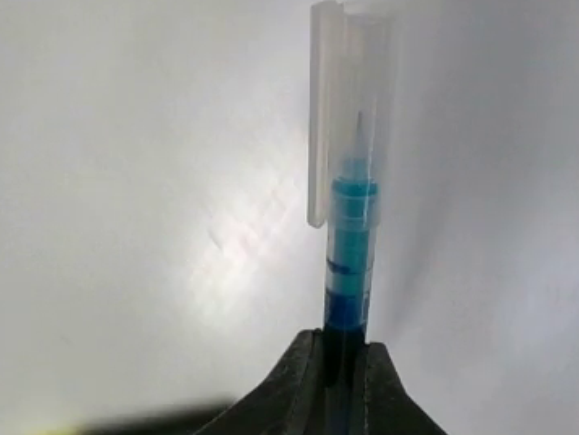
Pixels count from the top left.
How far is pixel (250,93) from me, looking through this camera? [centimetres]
Close to 22.5 cm.

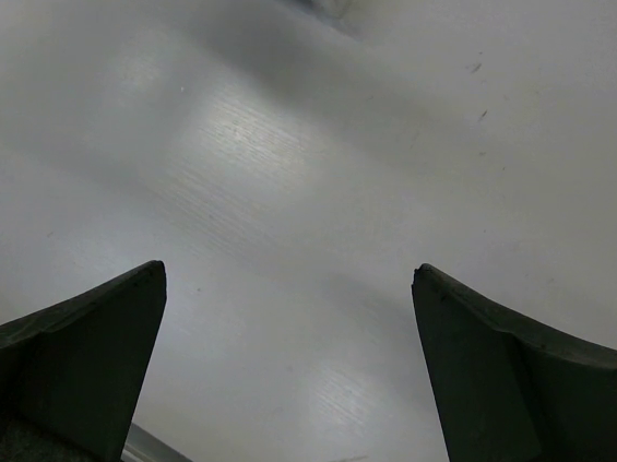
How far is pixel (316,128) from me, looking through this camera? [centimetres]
Close to 34.1 cm.

